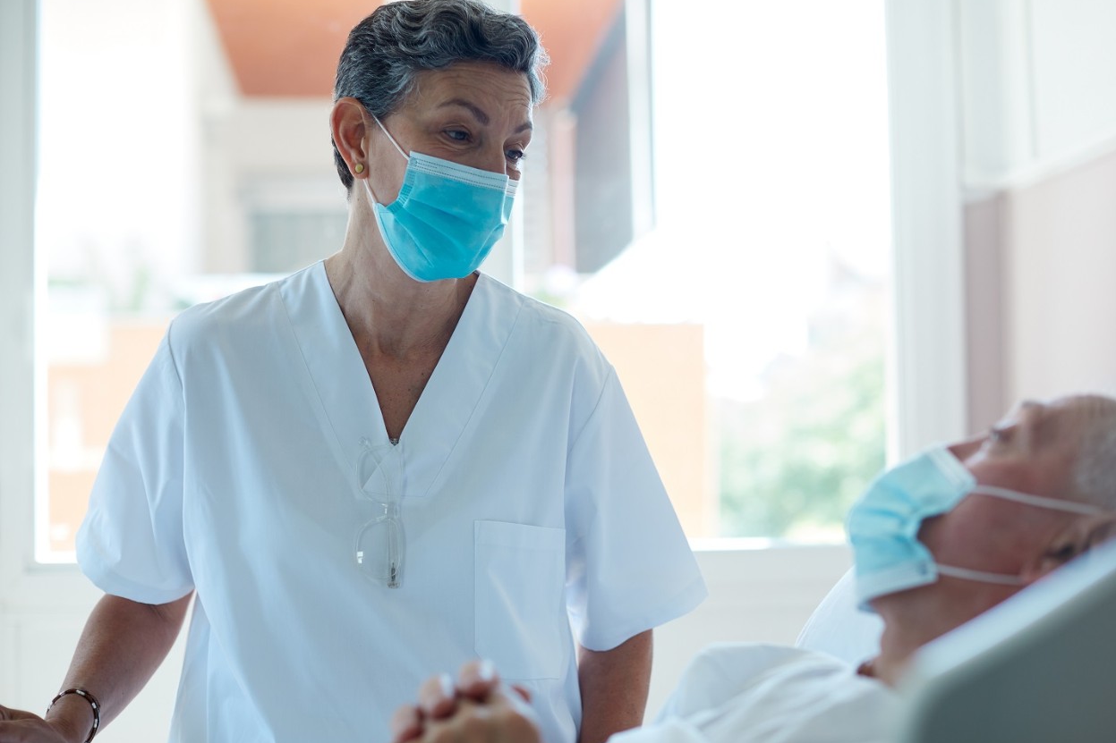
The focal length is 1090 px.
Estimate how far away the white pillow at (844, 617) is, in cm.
127.4
